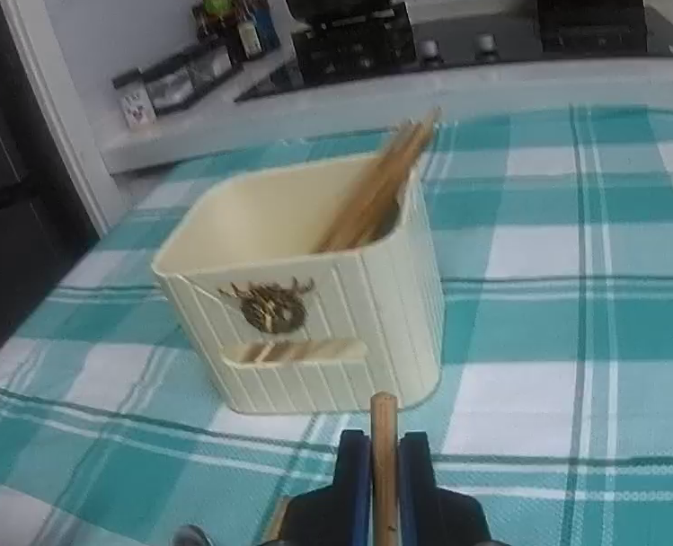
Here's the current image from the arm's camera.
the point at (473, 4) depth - 108.2 cm.
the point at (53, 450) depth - 39.7 cm.
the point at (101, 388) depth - 44.8 cm.
